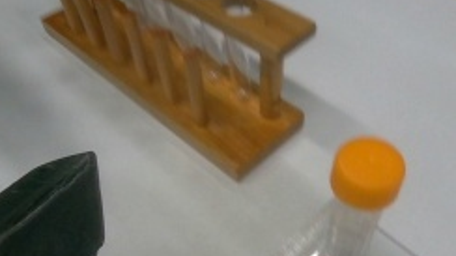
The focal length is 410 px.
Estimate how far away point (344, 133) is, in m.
0.290
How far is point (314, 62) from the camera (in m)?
0.341
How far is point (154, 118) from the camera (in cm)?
29.6
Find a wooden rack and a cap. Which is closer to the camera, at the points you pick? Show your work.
Wooden rack: pixel (234, 126), depth ≈ 27.3 cm
Cap: pixel (369, 169), depth ≈ 11.8 cm
Comparison: 11.8 < 27.3
Closer to the camera: cap
